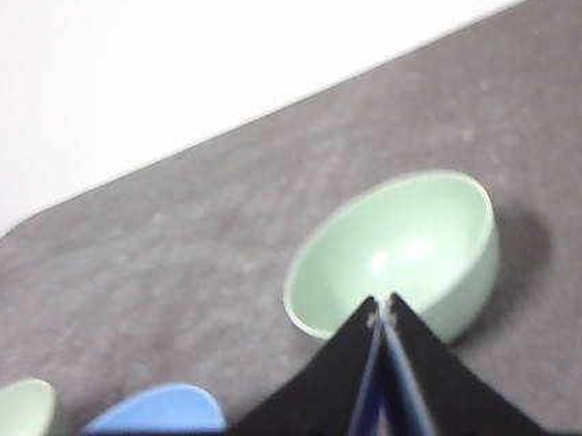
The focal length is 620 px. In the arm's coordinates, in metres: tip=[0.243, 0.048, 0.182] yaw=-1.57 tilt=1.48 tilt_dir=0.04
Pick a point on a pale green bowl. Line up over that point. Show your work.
Pale green bowl: pixel (417, 238)
Spot straight below the gripper: below the picture
Error right in the picture ≈ -0.034 m
Error up in the picture ≈ 0.250 m
Picture right, in the arm's axes = (cos(yaw), sin(yaw)) = (cos(-1.57), sin(-1.57)) = (0.001, -1.000)
Picture up, in the arm's axes = (-sin(yaw), cos(yaw)) = (1.000, 0.001)
Move = error right · picture right + error up · picture up = -0.034 · (0.001, -1.000) + 0.250 · (1.000, 0.001) = (0.250, 0.034) m
Goal = tip + move = (0.243, 0.048) + (0.250, 0.034) = (0.493, 0.082) m
Length of the move = √(0.250² + 0.034²) = 0.252 m
Already lined up (within 0.02 m)? 0.252 ≥ 0.02, so no
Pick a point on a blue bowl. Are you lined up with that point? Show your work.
Blue bowl: pixel (168, 407)
Spot straight below the gripper: below the picture
Error right in the picture ≈ -0.192 m
Error up in the picture ≈ 0.158 m
Picture right, in the arm's axes = (cos(yaw), sin(yaw)) = (cos(-1.57), sin(-1.57)) = (0.001, -1.000)
Picture up, in the arm's axes = (-sin(yaw), cos(yaw)) = (1.000, 0.001)
Move = error right · picture right + error up · picture up = -0.192 · (0.001, -1.000) + 0.158 · (1.000, 0.001) = (0.158, 0.192) m
Goal = tip + move = (0.243, 0.048) + (0.158, 0.192) = (0.401, 0.240) m
Length of the move = √(0.158² + 0.192²) = 0.249 m
Lined up (within 0.02 m)? 0.249 ≥ 0.02, so no
